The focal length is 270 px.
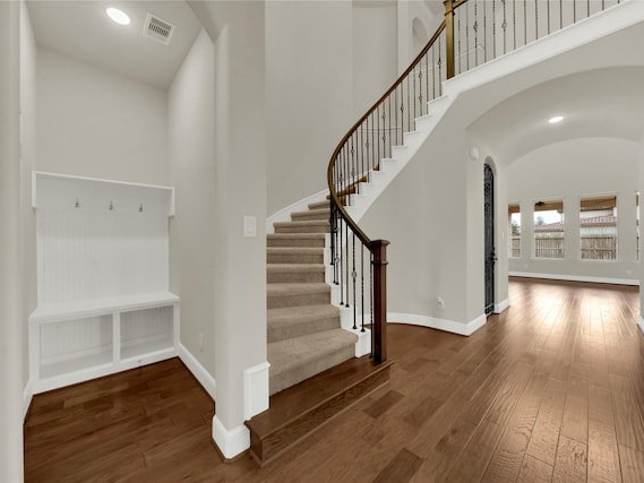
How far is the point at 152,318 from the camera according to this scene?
296 centimetres

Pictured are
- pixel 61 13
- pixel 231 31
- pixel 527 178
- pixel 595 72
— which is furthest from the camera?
pixel 527 178

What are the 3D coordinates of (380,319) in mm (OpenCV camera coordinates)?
(520, 687, 2396)

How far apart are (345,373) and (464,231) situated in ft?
7.44

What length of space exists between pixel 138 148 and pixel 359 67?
14.6 feet

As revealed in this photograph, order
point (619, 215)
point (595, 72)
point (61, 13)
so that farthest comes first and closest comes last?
point (619, 215), point (595, 72), point (61, 13)

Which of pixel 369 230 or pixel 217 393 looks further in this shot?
pixel 369 230

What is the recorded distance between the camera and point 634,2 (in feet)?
7.16

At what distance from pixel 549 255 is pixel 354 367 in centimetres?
882

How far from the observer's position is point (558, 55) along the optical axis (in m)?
2.55

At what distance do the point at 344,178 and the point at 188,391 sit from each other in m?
3.67

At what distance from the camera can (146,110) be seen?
296cm

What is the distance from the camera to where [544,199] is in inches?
318

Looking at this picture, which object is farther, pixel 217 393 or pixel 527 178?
pixel 527 178

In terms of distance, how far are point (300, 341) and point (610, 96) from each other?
4014 mm

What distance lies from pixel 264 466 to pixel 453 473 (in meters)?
0.97

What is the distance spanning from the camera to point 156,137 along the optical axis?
9.89 ft

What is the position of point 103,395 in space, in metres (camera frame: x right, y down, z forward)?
(-1.67, 1.18, 2.13)

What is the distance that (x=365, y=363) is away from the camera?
2325 mm

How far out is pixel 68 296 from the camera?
2564 mm

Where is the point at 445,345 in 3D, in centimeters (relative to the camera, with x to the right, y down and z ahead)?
(136, 115, 299)

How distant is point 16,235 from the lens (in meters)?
1.05

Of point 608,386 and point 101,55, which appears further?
point 101,55
